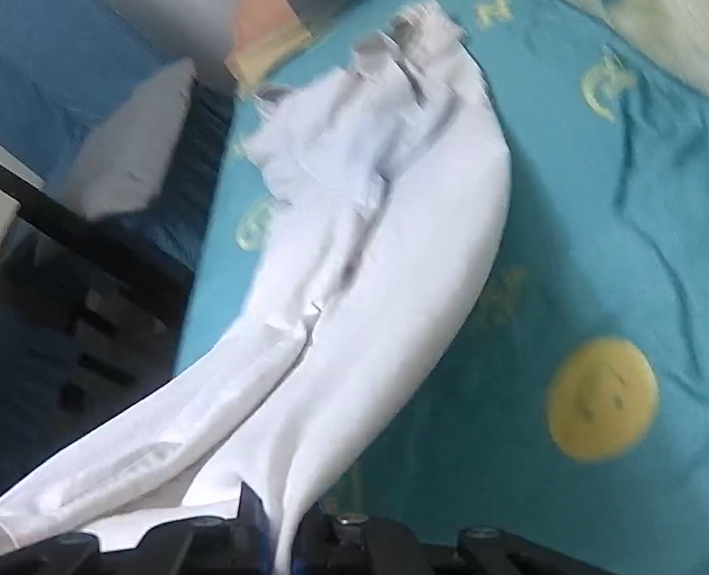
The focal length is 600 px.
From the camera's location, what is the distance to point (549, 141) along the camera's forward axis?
454mm

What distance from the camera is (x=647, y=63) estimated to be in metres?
0.45

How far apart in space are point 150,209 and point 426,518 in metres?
0.92

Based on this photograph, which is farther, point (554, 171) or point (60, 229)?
point (60, 229)

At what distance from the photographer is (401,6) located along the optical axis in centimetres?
73.3

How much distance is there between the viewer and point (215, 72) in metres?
1.45

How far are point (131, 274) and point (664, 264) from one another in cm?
98.6

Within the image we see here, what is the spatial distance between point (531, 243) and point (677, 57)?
7.84 inches

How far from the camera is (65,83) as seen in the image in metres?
1.28

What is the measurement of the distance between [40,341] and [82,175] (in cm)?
40.6

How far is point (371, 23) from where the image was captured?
76.1 centimetres

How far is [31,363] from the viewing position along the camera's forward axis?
48.11 inches

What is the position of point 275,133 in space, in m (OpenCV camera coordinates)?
(-0.085, -0.174, 0.656)

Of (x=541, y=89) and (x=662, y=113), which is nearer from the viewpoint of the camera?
(x=662, y=113)

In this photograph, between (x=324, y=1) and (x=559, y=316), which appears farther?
(x=324, y=1)

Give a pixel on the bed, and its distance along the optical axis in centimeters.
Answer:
(624, 254), 35.7 centimeters

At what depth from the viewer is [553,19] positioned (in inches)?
20.99

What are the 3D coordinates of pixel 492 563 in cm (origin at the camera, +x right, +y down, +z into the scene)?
(2.1, 3.8, 7.7)
